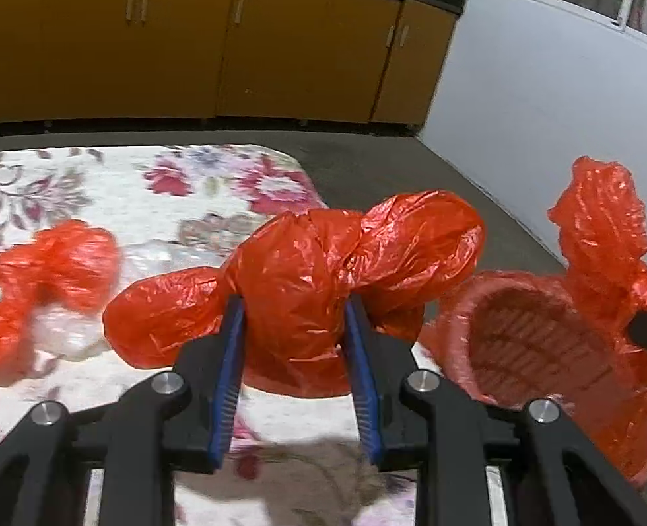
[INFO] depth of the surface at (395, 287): 12.1cm
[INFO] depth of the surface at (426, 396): 7.3cm
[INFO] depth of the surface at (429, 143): 212.1cm
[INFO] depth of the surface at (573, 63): 126.6cm
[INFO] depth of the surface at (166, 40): 130.3cm
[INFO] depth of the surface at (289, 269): 11.4cm
